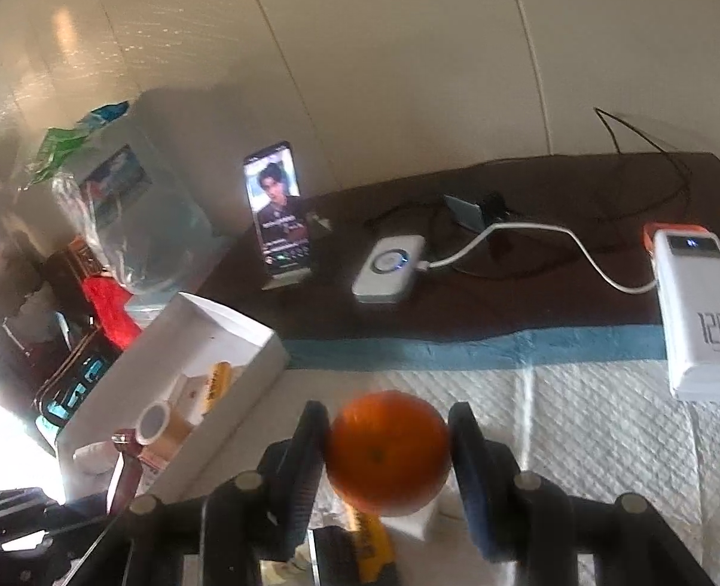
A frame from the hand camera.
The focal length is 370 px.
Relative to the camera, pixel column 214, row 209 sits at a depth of 849 millimeters.
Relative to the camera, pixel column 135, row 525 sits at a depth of 58 millimeters.
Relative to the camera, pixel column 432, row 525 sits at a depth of 190 millimeters.
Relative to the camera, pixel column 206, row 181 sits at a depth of 796 millimeters.
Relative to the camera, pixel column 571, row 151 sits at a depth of 490 millimeters.
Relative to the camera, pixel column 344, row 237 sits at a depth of 506 millimeters.
